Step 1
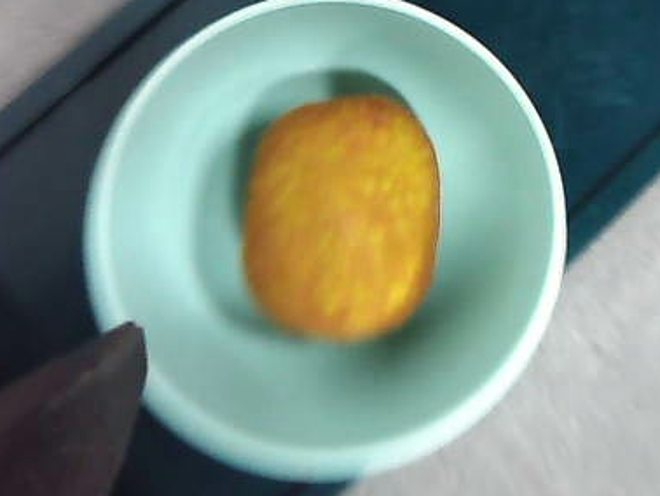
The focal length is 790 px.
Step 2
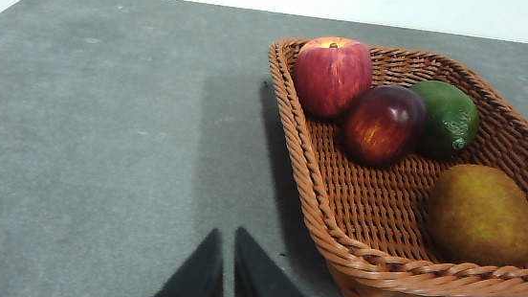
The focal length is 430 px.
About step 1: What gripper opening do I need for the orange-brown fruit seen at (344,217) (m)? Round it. Maybe 0.06 metres.
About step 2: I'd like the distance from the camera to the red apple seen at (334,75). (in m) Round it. Its depth is about 0.36 metres.
